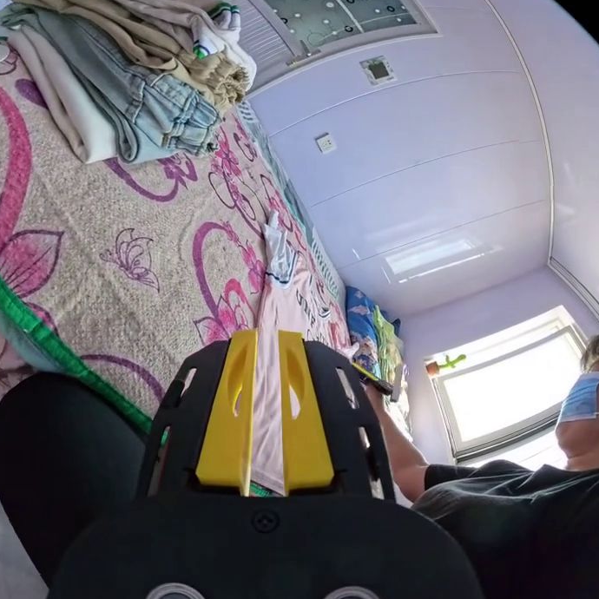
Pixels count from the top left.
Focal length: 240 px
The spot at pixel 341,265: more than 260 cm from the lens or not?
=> Nope
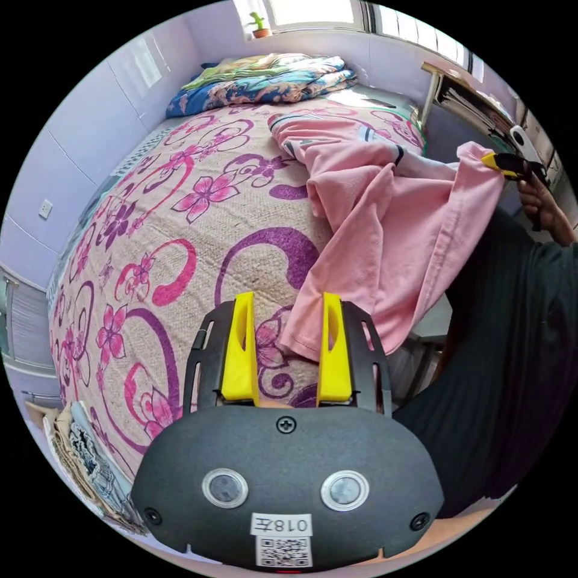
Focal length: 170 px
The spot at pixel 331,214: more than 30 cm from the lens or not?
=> Nope
